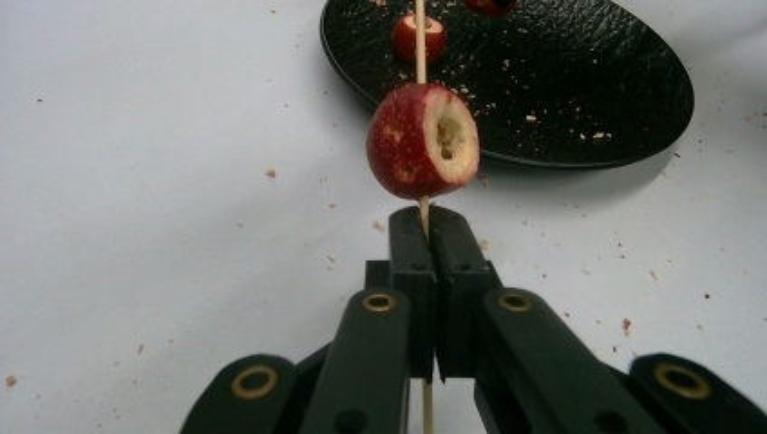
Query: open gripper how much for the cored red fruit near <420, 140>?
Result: About 2.4 centimetres, judging by the image.
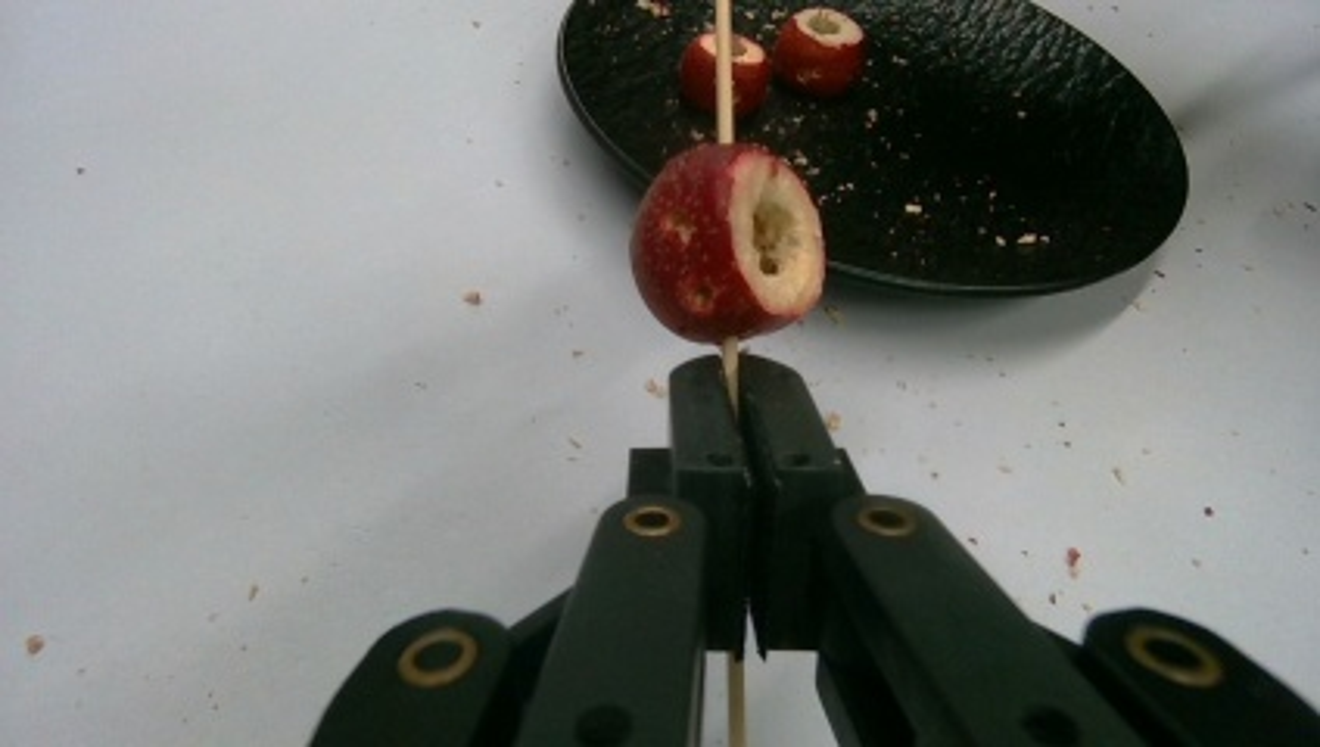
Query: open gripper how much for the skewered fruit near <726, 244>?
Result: About 2.4 centimetres, judging by the image.
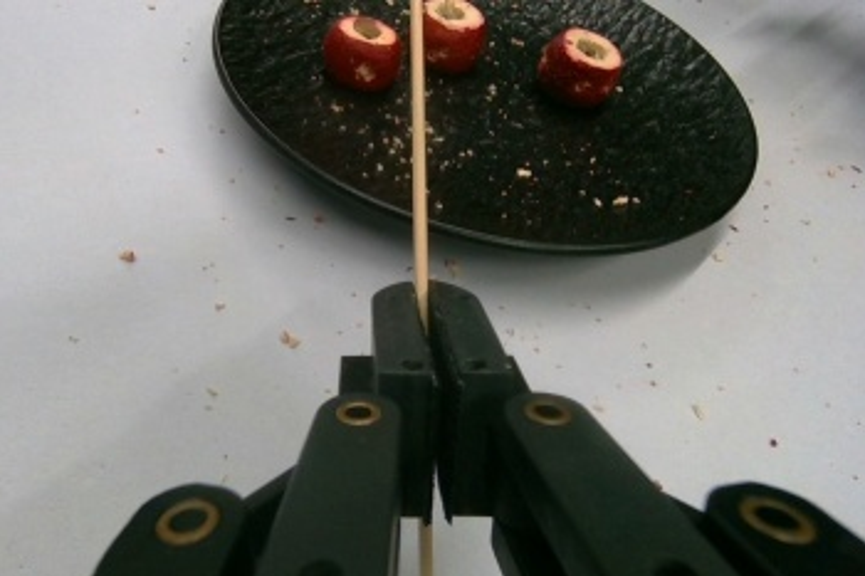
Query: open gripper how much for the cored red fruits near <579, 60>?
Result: About 3.1 centimetres, judging by the image.
